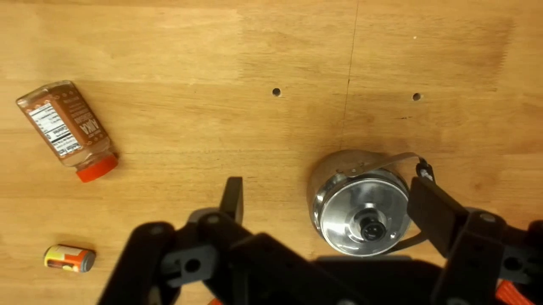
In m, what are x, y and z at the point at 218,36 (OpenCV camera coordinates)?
(-0.058, -0.126, 0.333)

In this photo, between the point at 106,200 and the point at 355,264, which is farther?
the point at 106,200

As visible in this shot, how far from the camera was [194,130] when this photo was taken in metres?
0.374

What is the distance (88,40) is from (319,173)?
0.962ft

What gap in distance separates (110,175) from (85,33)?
6.68 inches

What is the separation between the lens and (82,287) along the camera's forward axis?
1.547 ft

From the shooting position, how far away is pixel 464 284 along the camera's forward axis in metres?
0.075

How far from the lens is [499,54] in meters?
0.337

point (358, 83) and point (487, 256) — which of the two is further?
point (358, 83)

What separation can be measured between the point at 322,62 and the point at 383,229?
7.34 inches

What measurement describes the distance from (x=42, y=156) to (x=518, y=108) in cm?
57.5

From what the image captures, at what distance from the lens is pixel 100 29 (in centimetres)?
33.3

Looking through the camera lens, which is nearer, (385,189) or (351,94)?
(385,189)

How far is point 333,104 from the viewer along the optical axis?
360mm

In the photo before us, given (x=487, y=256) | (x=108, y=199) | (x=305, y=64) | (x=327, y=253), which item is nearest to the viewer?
(x=487, y=256)

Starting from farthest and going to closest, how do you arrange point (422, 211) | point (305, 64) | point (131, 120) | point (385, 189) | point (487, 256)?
point (131, 120), point (305, 64), point (385, 189), point (422, 211), point (487, 256)

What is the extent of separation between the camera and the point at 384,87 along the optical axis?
1.153 ft

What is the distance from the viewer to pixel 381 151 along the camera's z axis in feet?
1.251

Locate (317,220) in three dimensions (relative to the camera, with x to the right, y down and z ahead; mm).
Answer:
(48, 70, 327)

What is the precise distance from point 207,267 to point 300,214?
12.32 inches

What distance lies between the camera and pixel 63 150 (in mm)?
332

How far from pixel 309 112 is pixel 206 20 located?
0.149 metres

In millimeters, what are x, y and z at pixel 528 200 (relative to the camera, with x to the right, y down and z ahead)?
(331, 60, 403)
